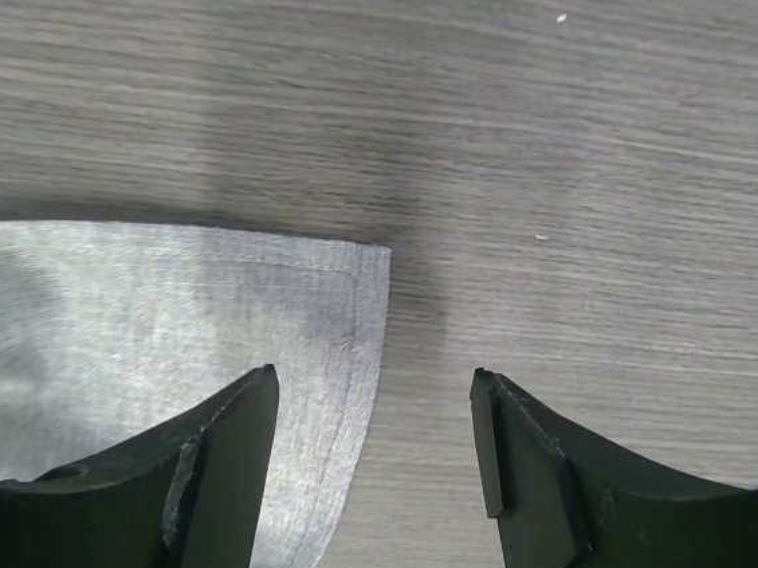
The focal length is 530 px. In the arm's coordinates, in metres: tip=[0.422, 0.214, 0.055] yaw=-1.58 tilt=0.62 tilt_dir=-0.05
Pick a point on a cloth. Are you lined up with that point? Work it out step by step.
Cloth: at (95, 329)
Where the gripper would land, going straight down: (374, 348)
Error right in the picture: about -0.093 m
Error up in the picture: about 0.007 m
Picture right, in the arm's axes = (cos(yaw), sin(yaw)) = (cos(-1.58), sin(-1.58)) = (-0.009, -1.000)
Picture up, in the arm's axes = (-sin(yaw), cos(yaw)) = (1.000, -0.009)
Move = error right * picture right + error up * picture up = -0.093 * (-0.009, -1.000) + 0.007 * (1.000, -0.009) = (0.008, 0.093) m
Goal = tip + move = (0.422, 0.214) + (0.008, 0.093) = (0.430, 0.307) m
Distance to move = sqrt(0.008^2 + 0.093^2) = 0.093 m
Lined up (within 0.02 m)? 0.093 >= 0.02, so no
